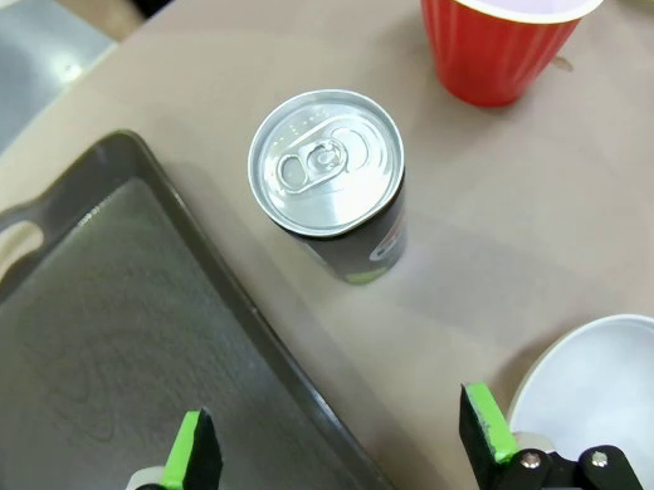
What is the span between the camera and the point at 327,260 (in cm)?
17.8

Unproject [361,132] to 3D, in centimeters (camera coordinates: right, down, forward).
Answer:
(1.1, -3.4, 13.7)

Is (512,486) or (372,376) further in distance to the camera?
(372,376)

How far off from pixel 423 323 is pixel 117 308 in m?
0.179

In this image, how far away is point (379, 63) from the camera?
0.264 metres

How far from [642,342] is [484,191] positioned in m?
0.124

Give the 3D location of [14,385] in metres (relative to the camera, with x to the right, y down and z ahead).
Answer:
(-0.221, 0.102, 0.260)

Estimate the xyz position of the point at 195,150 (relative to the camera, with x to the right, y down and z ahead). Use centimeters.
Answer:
(-8.2, -5.9, 27.2)

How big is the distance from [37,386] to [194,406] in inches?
4.87

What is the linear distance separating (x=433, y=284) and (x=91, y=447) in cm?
23.4

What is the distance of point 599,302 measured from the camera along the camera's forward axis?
221 mm

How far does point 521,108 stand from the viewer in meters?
0.246

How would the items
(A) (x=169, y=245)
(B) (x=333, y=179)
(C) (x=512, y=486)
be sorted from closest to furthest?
(C) (x=512, y=486) < (B) (x=333, y=179) < (A) (x=169, y=245)

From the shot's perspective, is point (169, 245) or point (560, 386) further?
point (169, 245)

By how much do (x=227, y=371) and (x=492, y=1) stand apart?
0.221 metres

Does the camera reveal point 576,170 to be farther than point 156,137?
No

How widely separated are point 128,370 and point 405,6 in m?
0.289

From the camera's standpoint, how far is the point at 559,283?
227mm

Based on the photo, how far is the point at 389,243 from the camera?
18.5 centimetres

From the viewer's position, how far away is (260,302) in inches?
9.79

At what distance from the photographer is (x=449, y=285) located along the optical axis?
0.773 ft

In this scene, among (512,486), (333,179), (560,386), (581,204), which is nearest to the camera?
(512,486)

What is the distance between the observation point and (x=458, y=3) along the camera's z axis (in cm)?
15.4
